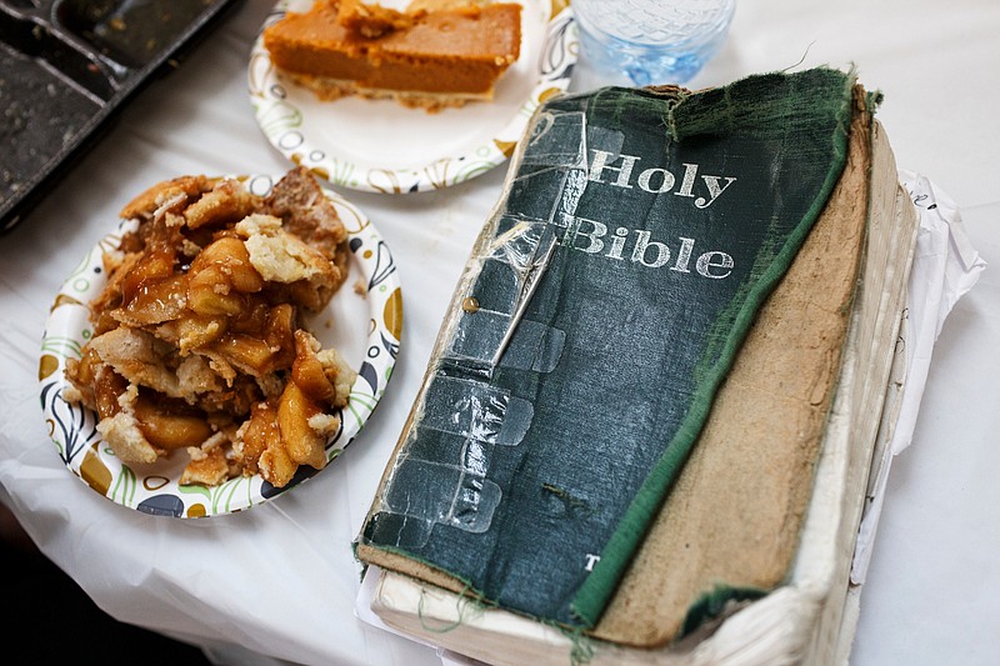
**How far off is the apple cobbler at (219, 330) from whoever took this picture?
A: 155 millimetres B: 454 millimetres C: 265 millimetres D: 776 millimetres**
B

**Is the apple cobbler at (219, 330)'s width under 70 millimetres?
A: No B: Yes**
A

**Need depth of the paper plate at (331, 326) from the camera.
A: 502 millimetres B: 892 millimetres**
A

**What's the minimum gripper opening that fits around the paper plate at (331, 326)?
A: 99 millimetres B: 278 millimetres C: 166 millimetres**
C

**At what distance from the camera does the green bible cover at (603, 331) appear?
A: 768 millimetres B: 399 millimetres**
B

